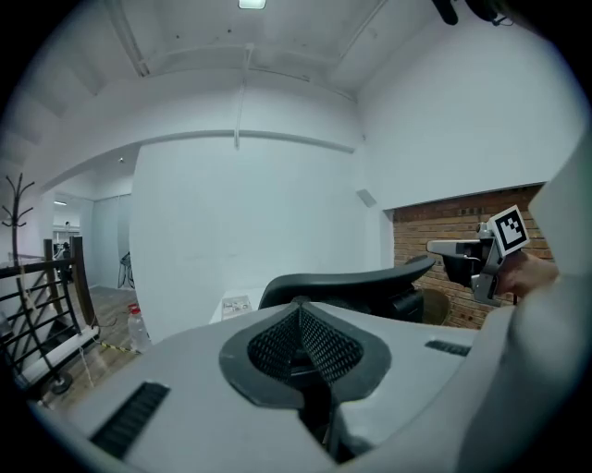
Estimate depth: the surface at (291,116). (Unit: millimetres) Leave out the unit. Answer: 1187
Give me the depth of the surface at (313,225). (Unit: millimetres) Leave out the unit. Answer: 1295
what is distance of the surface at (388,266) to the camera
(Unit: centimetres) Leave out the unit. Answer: 139.0
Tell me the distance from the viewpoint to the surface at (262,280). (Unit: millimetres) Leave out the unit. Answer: 1153
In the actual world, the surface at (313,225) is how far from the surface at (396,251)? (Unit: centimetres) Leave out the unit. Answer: 99.5
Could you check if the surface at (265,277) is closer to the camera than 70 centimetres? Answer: No.
